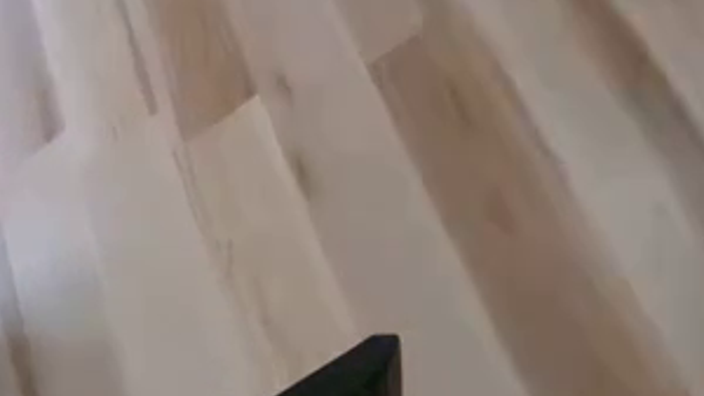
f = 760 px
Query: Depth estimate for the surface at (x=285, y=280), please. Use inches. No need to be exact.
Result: It's about 11 inches away.
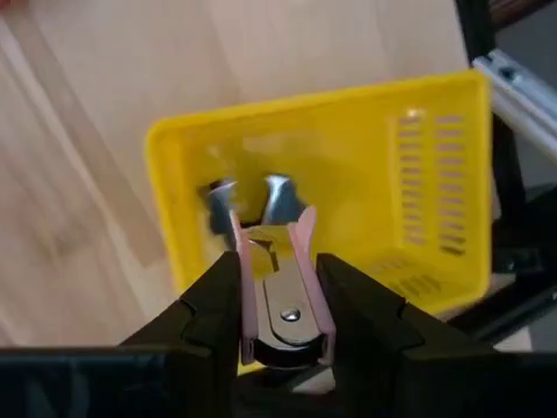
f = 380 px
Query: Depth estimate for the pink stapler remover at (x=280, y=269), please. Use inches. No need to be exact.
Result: It's about 4 inches away.
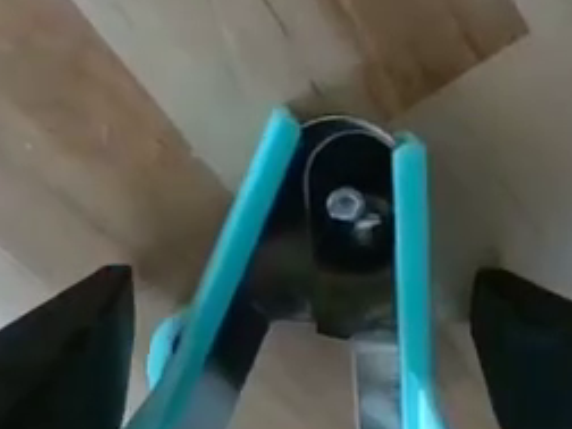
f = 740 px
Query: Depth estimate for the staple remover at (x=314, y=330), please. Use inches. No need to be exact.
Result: It's about 4 inches away.
